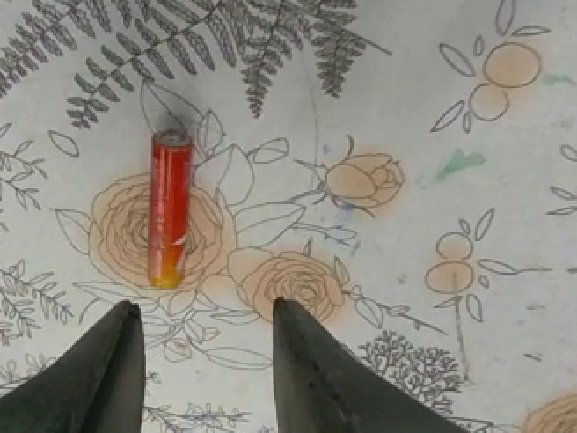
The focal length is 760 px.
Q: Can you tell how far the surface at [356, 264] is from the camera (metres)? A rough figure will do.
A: 0.21 metres
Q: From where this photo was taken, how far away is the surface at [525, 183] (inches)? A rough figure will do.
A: 8 inches
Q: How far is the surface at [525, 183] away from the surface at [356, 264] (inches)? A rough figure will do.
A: 2 inches
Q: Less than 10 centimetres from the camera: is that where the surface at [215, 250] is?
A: No
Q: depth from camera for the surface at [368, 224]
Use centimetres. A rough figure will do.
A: 20 centimetres
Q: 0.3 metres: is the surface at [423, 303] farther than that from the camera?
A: No
